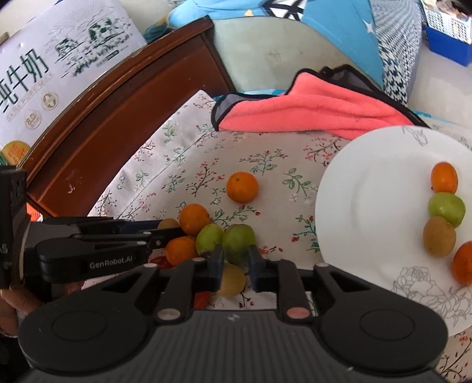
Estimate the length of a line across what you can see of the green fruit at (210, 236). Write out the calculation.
True size ≈ 2.9 cm
Edge pixels: (196, 249), (221, 227)
Size in pixels = √((221 − 196)² + (249 − 227)²) = 33 px
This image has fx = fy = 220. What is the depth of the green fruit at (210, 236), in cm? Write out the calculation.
Distance from the camera = focal length × true size / size in pixels = 220 × 2.9 / 33 = 19.3 cm
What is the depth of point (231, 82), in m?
0.445
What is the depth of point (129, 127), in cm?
33.2
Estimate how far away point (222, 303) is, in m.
0.170
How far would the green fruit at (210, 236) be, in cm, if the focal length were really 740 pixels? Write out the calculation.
Distance from the camera = focal length × true size / size in pixels = 740 × 2.9 / 33 = 65.0 cm
